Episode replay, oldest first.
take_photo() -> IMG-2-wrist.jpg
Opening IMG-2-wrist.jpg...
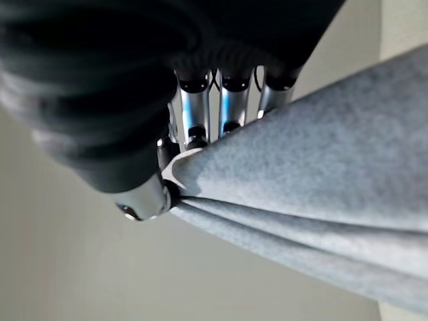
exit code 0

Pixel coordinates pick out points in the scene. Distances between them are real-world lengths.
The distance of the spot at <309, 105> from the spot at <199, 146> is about 9.3 cm.
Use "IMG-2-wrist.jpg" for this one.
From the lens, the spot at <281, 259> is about 8.0 cm away.
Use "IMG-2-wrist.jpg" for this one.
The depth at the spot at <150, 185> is 8.8 cm.
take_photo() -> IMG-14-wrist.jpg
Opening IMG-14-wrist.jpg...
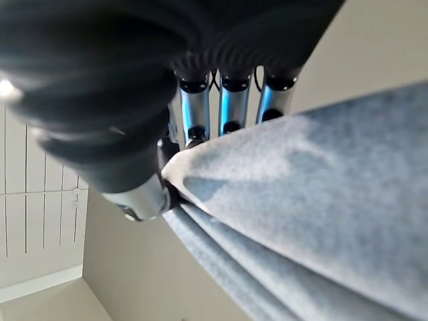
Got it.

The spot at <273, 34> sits 6.7 cm from the camera.
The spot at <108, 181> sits 7.5 cm from the camera.
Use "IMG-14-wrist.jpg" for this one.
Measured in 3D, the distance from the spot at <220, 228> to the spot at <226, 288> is 2.4 cm.
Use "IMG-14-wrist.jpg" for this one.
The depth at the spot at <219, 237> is 8.6 cm.
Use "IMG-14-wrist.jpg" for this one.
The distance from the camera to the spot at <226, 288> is 8.5 cm.
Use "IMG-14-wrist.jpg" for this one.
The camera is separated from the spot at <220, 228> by 8.6 cm.
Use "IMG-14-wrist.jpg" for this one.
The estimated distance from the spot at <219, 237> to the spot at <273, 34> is 7.4 cm.
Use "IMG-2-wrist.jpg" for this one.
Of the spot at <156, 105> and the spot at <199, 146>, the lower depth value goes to the spot at <156, 105>.
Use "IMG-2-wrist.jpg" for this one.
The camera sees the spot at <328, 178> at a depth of 5.9 cm.
